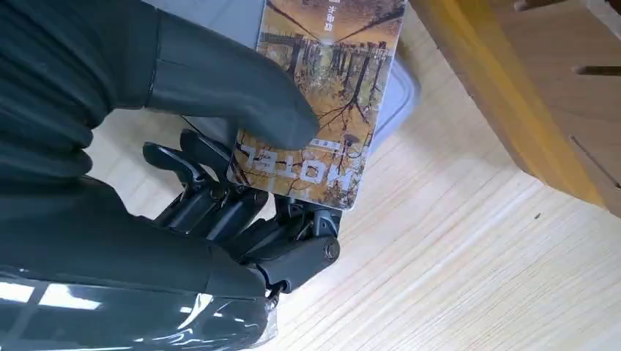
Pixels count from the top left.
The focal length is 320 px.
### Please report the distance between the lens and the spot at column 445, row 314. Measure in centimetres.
about 22.2 centimetres

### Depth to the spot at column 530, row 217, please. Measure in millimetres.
about 201 millimetres

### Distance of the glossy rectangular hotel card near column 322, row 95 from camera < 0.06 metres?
no

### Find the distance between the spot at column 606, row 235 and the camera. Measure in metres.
about 0.214 metres

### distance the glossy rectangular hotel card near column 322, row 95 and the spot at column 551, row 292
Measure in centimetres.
about 23.1 centimetres

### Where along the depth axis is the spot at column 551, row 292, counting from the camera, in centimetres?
about 22.7 centimetres

